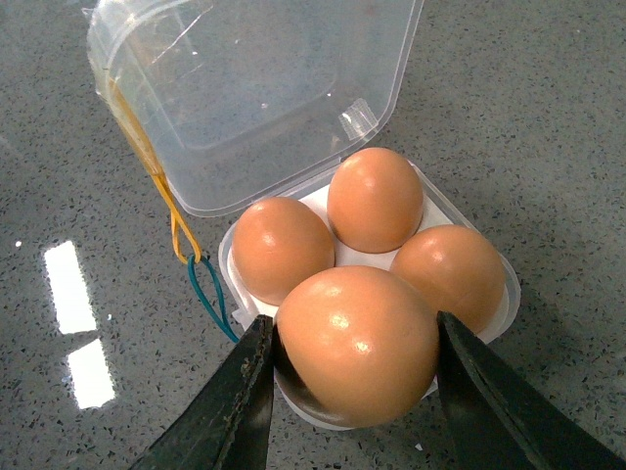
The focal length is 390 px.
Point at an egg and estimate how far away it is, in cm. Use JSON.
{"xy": [284, 245], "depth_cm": 14.6}
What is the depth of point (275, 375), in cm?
9.9
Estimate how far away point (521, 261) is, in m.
0.193
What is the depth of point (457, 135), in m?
0.243
